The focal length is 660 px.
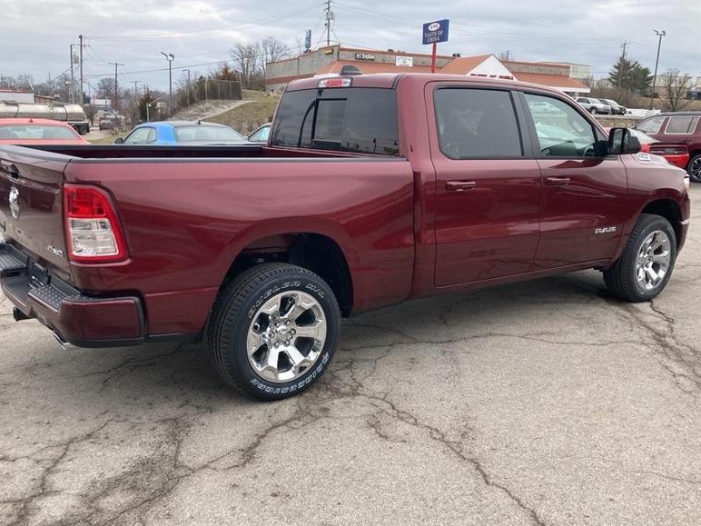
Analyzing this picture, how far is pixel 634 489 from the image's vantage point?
2975mm

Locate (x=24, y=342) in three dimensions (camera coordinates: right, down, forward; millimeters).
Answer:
(-2351, 575, 4660)

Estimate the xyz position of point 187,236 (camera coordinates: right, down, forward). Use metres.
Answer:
(-0.82, -0.13, 3.28)

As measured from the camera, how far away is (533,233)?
486cm

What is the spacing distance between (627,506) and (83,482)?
2385 millimetres

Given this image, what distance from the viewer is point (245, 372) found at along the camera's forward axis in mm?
3562

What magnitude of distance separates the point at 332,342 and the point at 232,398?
0.68 metres

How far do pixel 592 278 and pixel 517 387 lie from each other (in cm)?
323

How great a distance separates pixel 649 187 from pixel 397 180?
275 cm

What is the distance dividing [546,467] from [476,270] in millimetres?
1732

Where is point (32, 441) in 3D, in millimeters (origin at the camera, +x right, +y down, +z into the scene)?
(-1613, 902, 3271)

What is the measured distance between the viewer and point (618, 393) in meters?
4.01

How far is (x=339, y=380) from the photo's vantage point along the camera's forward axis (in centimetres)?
415

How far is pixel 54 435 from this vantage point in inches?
131

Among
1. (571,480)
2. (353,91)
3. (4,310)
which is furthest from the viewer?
(4,310)

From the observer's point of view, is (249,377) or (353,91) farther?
(353,91)

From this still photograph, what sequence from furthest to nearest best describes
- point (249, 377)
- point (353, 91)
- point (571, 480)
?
point (353, 91) > point (249, 377) > point (571, 480)

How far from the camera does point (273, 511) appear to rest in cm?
274

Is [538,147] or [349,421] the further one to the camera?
[538,147]

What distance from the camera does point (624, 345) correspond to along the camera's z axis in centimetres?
486

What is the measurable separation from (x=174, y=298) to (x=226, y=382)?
64 cm

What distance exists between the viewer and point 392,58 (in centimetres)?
5924
